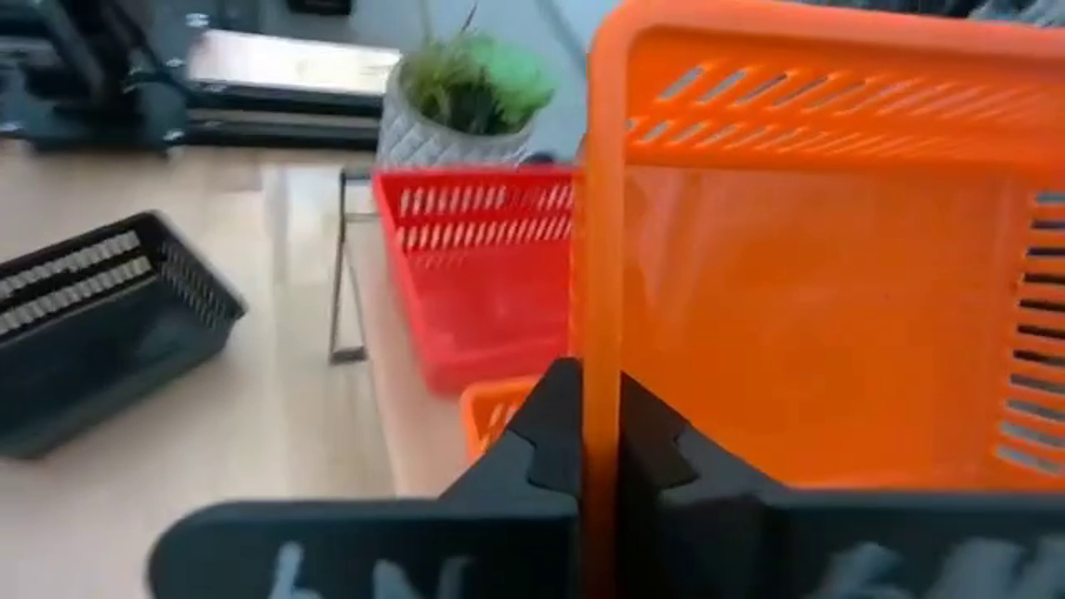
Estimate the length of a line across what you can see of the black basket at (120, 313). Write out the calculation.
Physical size ≈ 11.1 cm
Edges: (47, 248), (134, 401)
Apparent size = √((134 - 47)² + (401 - 248)²) = 176 px
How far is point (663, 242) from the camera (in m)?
0.164
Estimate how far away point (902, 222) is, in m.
0.178
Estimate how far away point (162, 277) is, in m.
0.411
